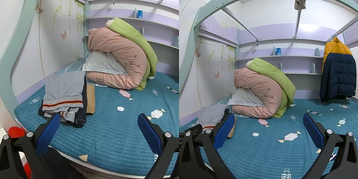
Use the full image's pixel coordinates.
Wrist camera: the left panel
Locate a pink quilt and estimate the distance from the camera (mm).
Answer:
(119, 58), 686 mm

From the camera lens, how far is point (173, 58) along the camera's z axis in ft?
2.86

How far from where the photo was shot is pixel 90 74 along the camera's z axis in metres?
0.77

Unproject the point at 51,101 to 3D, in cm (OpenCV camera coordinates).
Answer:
(-20.3, 6.1, 48.3)

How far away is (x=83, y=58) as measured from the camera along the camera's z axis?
4.153 feet

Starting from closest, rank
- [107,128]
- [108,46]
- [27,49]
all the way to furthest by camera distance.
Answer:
[107,128] → [27,49] → [108,46]

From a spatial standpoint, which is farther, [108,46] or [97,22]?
[97,22]

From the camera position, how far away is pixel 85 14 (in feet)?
3.35

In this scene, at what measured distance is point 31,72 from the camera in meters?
0.64

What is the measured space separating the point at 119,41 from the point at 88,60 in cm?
30.1

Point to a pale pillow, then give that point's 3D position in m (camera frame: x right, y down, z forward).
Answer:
(103, 64), at (0.110, -0.198, 0.736)

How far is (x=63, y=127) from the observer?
44.1cm

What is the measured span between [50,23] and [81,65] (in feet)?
1.67

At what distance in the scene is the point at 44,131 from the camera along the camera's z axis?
0.08m

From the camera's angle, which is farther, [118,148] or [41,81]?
[41,81]

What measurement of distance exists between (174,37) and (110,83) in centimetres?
104.5

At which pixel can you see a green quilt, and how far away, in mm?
(135,38), 649 mm

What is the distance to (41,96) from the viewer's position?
0.65m

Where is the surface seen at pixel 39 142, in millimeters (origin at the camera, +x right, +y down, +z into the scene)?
(-44, 45, 67)

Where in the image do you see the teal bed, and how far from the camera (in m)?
(114, 135), 0.403 m

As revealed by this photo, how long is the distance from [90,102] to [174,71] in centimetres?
126.5
